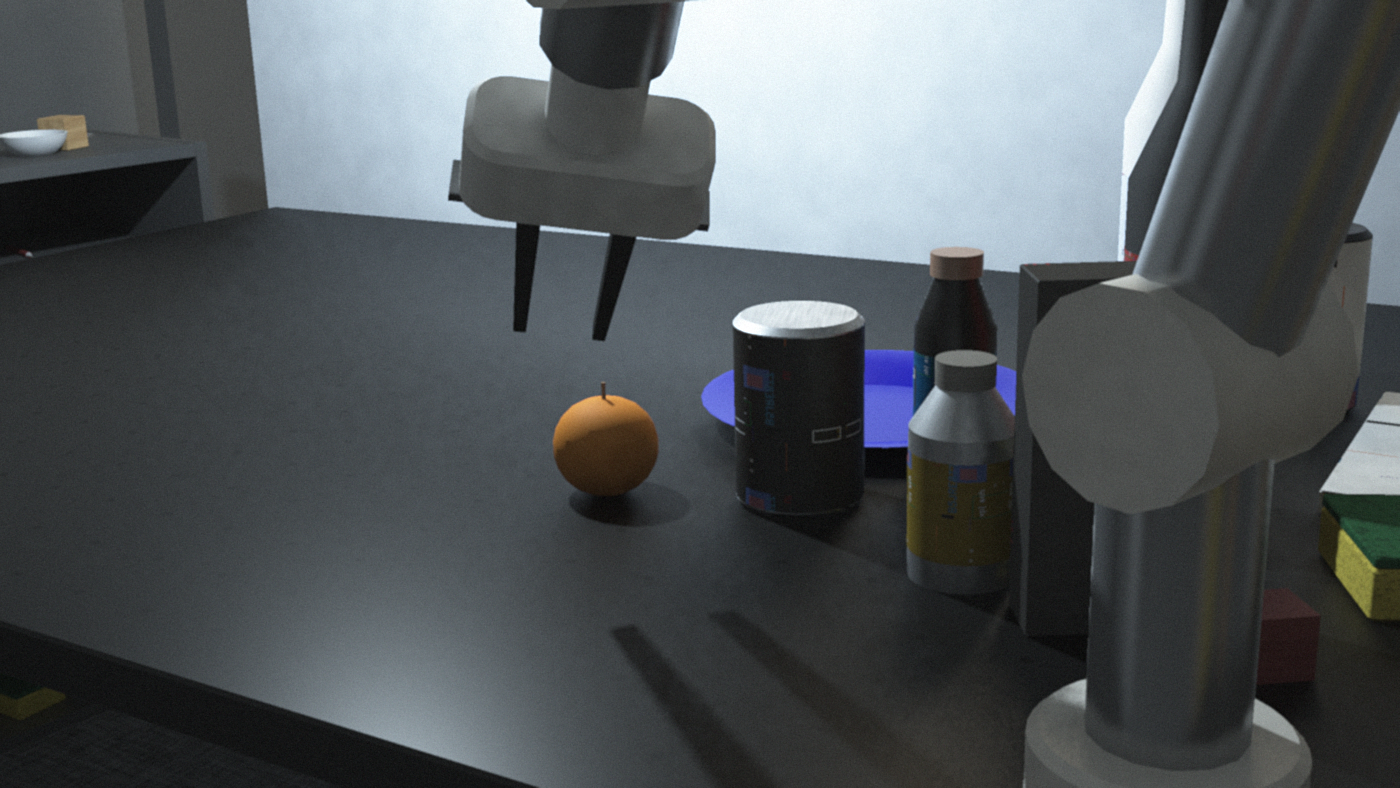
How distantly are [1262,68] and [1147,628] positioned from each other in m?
0.189

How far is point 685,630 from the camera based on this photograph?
0.735 m

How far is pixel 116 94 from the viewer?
412.7 cm

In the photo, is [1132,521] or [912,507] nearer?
[1132,521]

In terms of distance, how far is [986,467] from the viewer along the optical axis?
0.749 metres

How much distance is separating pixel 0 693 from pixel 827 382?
59.13 inches

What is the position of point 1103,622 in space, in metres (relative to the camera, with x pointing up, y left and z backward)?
(-0.079, -0.140, -0.540)

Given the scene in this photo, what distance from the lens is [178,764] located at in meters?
1.861

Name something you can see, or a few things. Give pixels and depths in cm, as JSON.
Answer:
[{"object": "bottle", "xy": [961, 479], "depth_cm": 75.0}]

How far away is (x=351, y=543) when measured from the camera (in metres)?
0.854

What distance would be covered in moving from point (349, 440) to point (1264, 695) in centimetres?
60.9

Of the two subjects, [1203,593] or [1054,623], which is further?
[1054,623]

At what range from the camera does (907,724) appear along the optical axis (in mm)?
643

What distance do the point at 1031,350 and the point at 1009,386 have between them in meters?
0.551

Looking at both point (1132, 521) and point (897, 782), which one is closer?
point (1132, 521)

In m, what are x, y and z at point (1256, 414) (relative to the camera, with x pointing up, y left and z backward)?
(-0.006, -0.173, -0.485)

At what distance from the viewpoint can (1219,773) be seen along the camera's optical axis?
53.3 cm

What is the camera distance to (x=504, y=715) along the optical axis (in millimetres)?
659
